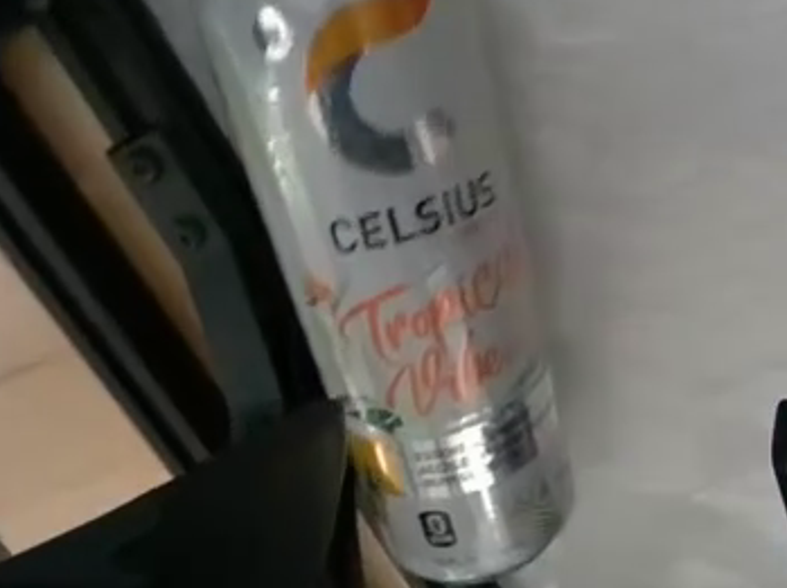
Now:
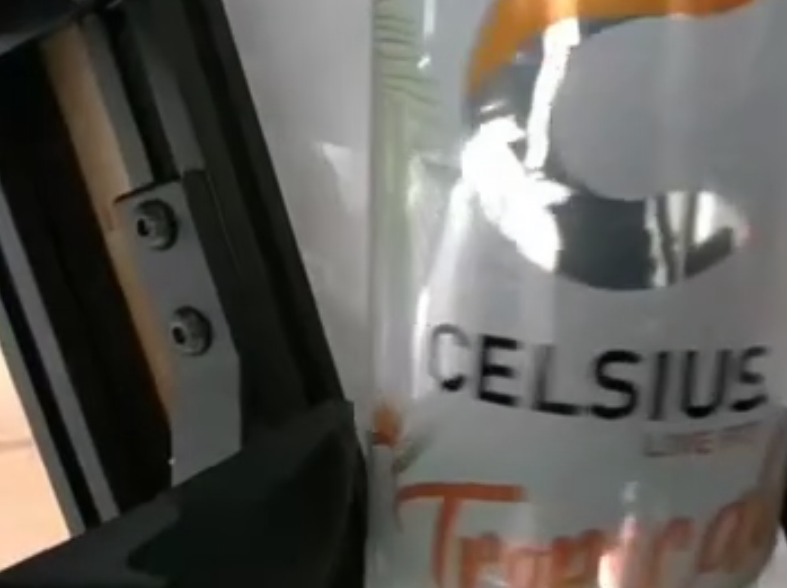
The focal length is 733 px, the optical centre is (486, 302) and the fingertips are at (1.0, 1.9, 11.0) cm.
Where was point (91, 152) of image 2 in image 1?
[65, 123]
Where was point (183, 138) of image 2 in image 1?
[146, 99]
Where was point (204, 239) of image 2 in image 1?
[184, 168]
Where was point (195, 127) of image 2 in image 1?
[151, 90]
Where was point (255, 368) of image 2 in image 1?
[242, 250]
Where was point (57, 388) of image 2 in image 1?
[83, 303]
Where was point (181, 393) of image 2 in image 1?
[193, 276]
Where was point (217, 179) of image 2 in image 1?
[177, 125]
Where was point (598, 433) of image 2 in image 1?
[429, 241]
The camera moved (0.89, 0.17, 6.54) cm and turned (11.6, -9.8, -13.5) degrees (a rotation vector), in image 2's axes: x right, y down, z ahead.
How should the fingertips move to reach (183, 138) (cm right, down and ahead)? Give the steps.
In image 1: (146, 99)
Lens distortion: small
Corrected for the turn = (146, 99) rotated by (-11.6, 9.8, 13.5) degrees = (332, 206)
Parallax in x = 332 - 183 = 149 px
Pixels from centre = 332 - 486 = -154 px
Depth = (focal length · move right - pixels from centre · move ahead) / parallax = (733 · 0.89 - (-154) · 6.54) / 149 = (652.37 - (-1007.16)) / 149 = 1659.53 / 149 = 11.1 cm
Right of the camera = (x - centre x) · depth / focal length = (183 - 486) · 11.1 / 733 = -4.6 cm
Down from the camera = (y - centre y) · depth / focal length = (138 - 302) · 11.1 / 733 = -2.5 cm
Offset = (right, down, depth) - fingertips = (-4.6, -2.5, 11.1) - (1.0, 1.9, 11.0) = (-5.6, -4.4, 0.1) cm
If I closed now, would that point be between the fingertips? no
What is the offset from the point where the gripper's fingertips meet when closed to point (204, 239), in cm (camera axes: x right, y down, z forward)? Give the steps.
In image 1: (184, 168)
Lens distortion: small
Corrected for the turn = (184, 168) rotated by (-11.6, 9.8, 13.5) degrees = (346, 272)
Parallax in x = 346 - 204 = 142 px
Pixels from centre = 346 - 486 = -140 px
Depth = (focal length · move right - pixels from centre · move ahead) / parallax = (733 · 0.89 - (-140) · 6.54) / 142 = (652.37 - (-915.6)) / 142 = 1567.97 / 142 = 11.0 cm
Right of the camera = (x - centre x) · depth / focal length = (204 - 486) · 11.0 / 733 = -4.2 cm
Down from the camera = (y - centre y) · depth / focal length = (239 - 302) · 11.0 / 733 = -0.9 cm
Offset = (right, down, depth) - fingertips = (-4.2, -0.9, 11.0) - (1.0, 1.9, 11.0) = (-5.2, -2.8, 0.0) cm
If I closed now, would that point be between the fingertips? no
